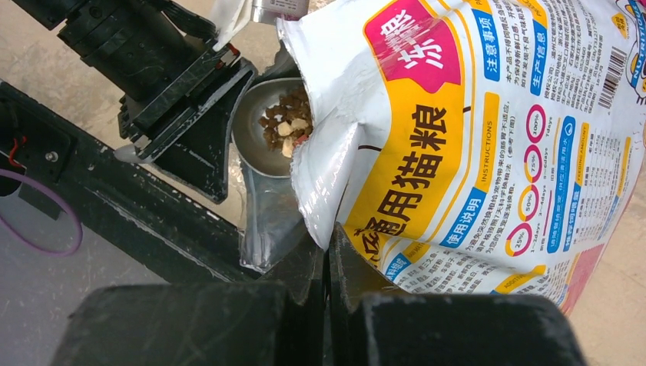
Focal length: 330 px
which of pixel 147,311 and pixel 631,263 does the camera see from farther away Pixel 631,263, it's more distant.
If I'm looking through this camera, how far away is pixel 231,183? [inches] About 15.9 in from the camera.
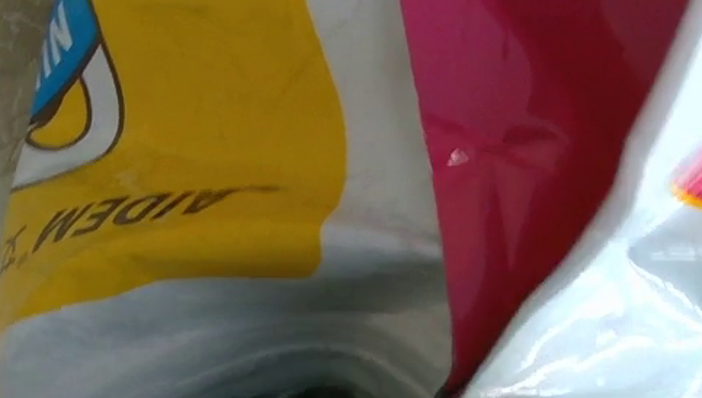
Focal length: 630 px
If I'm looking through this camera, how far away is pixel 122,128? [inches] About 3.9 in from the camera.
